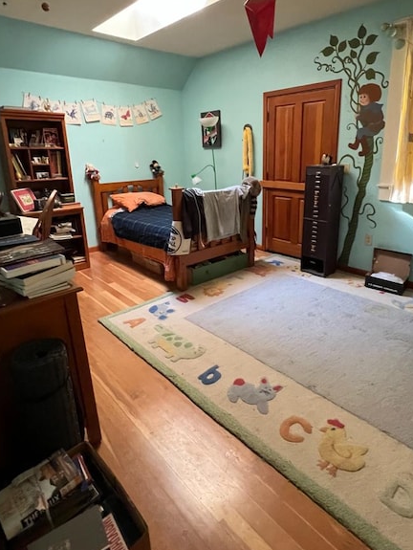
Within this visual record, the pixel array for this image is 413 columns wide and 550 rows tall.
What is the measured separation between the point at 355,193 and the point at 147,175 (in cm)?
302

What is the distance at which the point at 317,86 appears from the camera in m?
3.16

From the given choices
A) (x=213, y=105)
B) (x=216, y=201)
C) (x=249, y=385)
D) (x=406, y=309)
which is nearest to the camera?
(x=249, y=385)

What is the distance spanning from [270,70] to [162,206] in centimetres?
224

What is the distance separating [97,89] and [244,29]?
2.02 meters

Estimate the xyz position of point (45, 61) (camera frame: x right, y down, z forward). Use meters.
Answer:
(-1.79, -2.40, 3.51)

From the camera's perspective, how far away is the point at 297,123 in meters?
3.46

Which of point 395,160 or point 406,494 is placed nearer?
point 406,494

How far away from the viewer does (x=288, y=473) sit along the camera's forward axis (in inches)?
58.0

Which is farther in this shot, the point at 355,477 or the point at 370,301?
the point at 370,301

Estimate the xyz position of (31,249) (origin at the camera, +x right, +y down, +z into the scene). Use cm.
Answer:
(-78, -13, 153)

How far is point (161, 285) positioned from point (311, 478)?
2.30m

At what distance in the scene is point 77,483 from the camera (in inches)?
46.8

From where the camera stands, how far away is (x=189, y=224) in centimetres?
302

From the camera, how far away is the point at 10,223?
188 cm

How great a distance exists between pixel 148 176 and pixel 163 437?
397 cm

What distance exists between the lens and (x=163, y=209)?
14.2 feet

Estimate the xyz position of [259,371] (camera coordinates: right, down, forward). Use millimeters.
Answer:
(344, 584, 2080)

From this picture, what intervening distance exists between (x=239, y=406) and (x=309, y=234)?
218cm

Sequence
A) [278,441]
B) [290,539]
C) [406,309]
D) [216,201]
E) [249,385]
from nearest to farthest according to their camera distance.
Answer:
[290,539], [278,441], [249,385], [406,309], [216,201]

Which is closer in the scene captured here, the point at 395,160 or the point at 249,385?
the point at 249,385

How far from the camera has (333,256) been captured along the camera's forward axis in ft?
11.3

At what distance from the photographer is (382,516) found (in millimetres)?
1298
